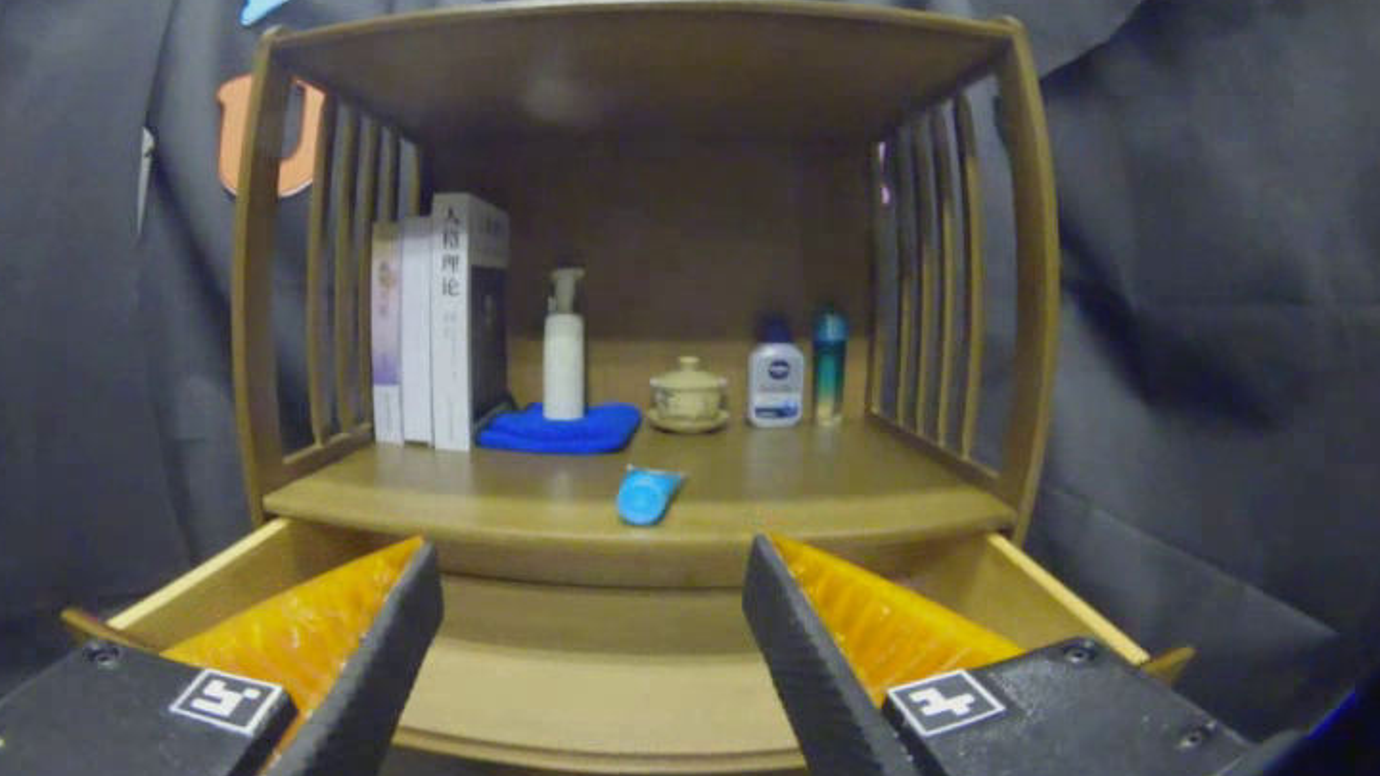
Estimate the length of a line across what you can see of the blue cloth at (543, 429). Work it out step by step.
Physical size ≈ 14.9 cm
Edges: (483, 429), (635, 429)
Apparent size = 635 - 483 = 152 px
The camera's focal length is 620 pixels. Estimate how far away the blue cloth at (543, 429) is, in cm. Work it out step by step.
Depth = focal length · physical size / apparent size = 620 · 14.9 / 152 = 60.8 cm
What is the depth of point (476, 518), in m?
0.38
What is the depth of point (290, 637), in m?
0.09
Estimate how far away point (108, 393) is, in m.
0.82
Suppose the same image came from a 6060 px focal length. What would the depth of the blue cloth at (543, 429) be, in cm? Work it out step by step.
Depth = focal length · physical size / apparent size = 6060 · 14.9 / 152 = 594.0 cm
